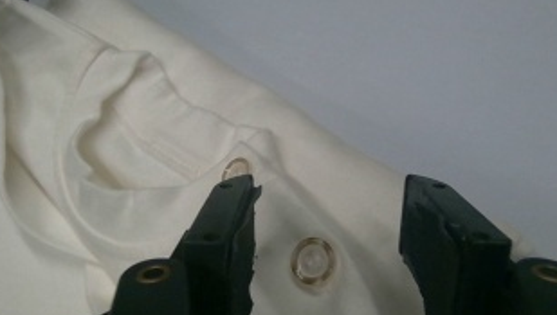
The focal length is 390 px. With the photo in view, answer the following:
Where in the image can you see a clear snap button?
[314, 261]

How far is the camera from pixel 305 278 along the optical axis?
0.113m

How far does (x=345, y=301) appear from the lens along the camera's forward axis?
10.6 centimetres

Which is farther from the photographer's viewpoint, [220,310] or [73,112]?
[73,112]

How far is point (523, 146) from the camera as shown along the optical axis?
5.65 inches

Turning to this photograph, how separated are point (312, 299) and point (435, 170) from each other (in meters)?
0.073

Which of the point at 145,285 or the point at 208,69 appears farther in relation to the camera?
the point at 208,69

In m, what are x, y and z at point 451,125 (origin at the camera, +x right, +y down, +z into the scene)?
(0.070, -0.013, 0.156)

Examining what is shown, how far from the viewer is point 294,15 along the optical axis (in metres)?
0.209

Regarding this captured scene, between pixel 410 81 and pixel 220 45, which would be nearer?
pixel 410 81

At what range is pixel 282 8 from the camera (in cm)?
21.3

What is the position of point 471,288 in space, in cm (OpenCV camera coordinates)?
(3.5, 2.4, 6.9)

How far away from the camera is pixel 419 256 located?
0.087m

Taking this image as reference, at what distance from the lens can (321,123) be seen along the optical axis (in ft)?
0.562

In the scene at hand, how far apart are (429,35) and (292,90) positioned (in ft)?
0.227

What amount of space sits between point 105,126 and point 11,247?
0.220 ft

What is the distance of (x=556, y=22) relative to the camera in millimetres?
168

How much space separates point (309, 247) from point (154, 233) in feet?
0.177
